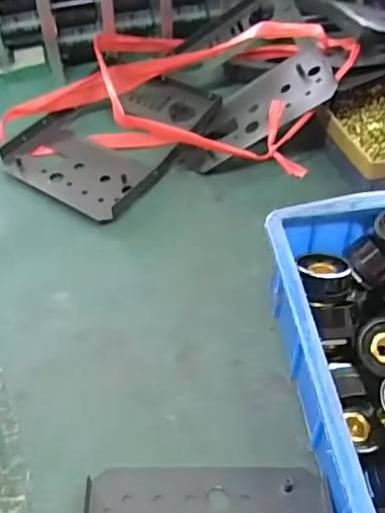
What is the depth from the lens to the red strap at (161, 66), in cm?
56.3
